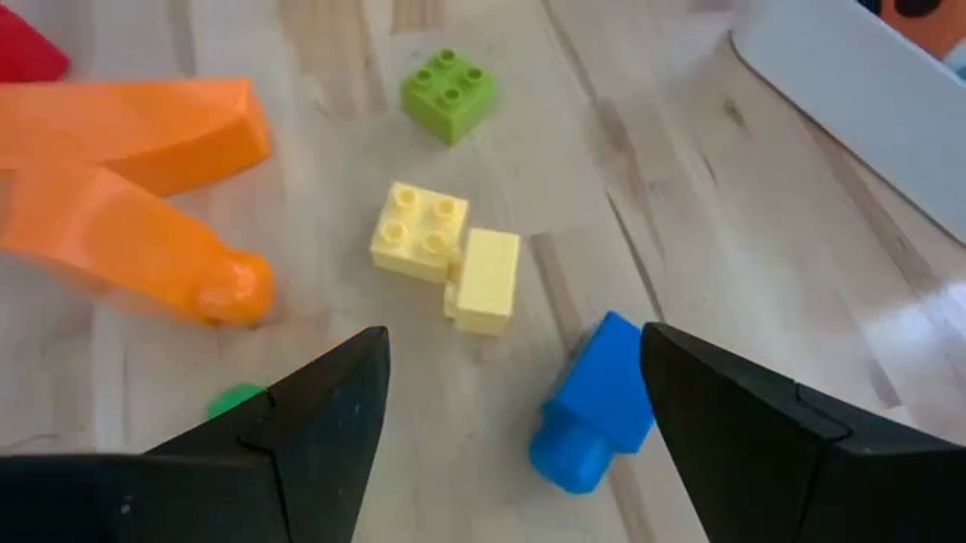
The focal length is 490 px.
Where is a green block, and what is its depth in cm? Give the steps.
Position in the image: (450, 91)
Edge pixels: (416, 71), (482, 120)
Apparent size = sqrt((482 - 416)**2 + (120 - 71)**2) = 82 px
Physical size ~ 3.7 cm
Depth = focal length * physical size / apparent size = 490 * 3.7 / 82 = 22.1 cm
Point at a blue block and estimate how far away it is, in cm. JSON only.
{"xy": [595, 400], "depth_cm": 16.2}
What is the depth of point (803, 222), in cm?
23.1
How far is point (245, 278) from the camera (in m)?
0.176
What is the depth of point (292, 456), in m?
0.062
